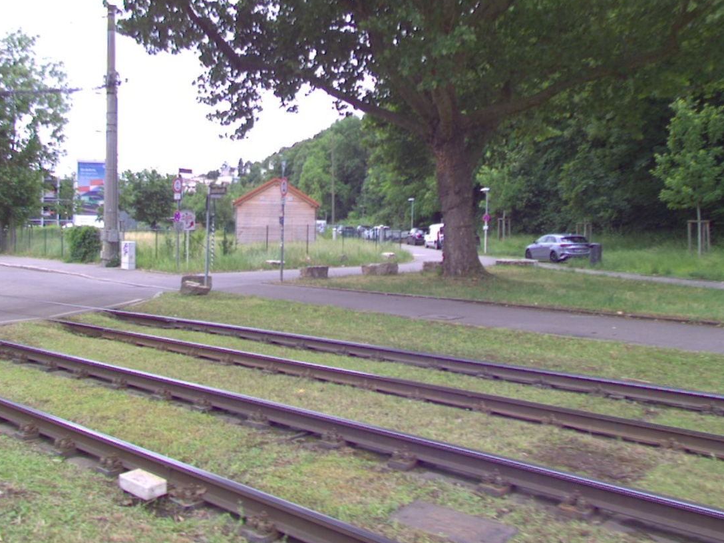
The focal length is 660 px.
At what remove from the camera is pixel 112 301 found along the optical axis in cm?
1277

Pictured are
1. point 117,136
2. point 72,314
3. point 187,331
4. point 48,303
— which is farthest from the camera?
point 117,136

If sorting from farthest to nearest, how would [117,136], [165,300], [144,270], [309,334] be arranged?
1. [117,136]
2. [144,270]
3. [165,300]
4. [309,334]

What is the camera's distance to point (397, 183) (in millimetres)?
67573

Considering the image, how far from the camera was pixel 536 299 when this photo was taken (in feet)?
46.9

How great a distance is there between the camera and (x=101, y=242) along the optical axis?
30501 millimetres

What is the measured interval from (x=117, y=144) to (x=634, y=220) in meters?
30.1

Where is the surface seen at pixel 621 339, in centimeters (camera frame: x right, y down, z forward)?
(358, 91, 971)

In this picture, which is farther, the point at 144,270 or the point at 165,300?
the point at 144,270

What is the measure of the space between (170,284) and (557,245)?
20952 millimetres

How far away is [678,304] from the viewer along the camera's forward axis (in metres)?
12.9

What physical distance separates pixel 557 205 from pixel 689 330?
3698 centimetres

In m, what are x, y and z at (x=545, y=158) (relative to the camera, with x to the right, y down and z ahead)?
(13.65, -8.33, 51.14)

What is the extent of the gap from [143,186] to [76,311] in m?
59.1

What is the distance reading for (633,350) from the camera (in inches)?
353

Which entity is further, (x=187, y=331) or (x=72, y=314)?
(x=72, y=314)

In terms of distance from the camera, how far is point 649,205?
39.9 metres

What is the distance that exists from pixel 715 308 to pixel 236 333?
827 centimetres

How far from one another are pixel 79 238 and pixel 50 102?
13895 millimetres

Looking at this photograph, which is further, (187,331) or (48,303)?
(48,303)

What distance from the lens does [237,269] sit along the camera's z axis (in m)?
24.2

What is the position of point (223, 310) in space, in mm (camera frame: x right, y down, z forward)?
(-2640, 716, 12416)

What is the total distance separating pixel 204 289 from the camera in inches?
612
